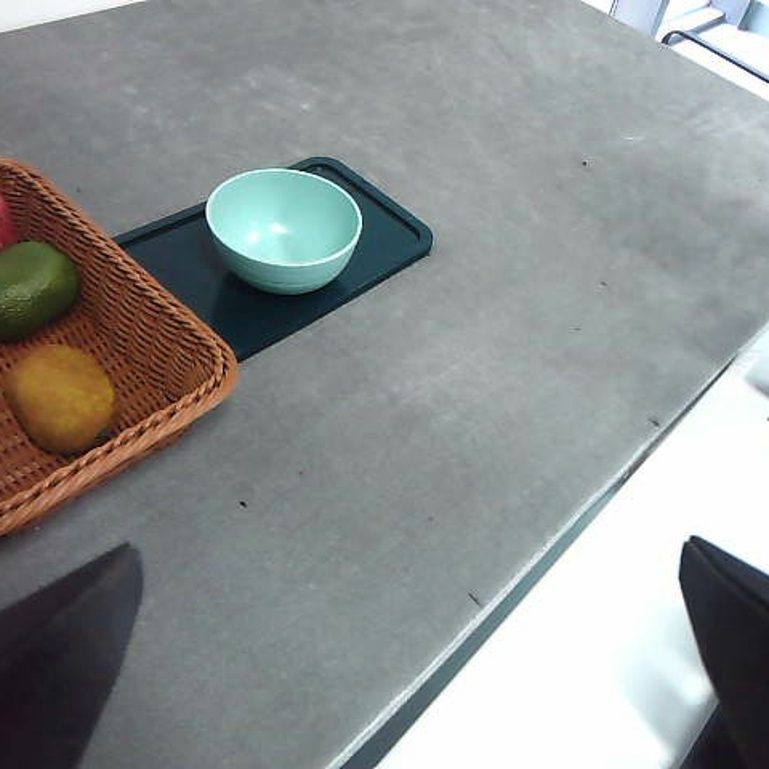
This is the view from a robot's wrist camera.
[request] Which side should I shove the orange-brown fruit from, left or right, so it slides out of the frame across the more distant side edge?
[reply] Left
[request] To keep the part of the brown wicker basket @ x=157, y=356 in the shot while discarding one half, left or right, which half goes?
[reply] Right
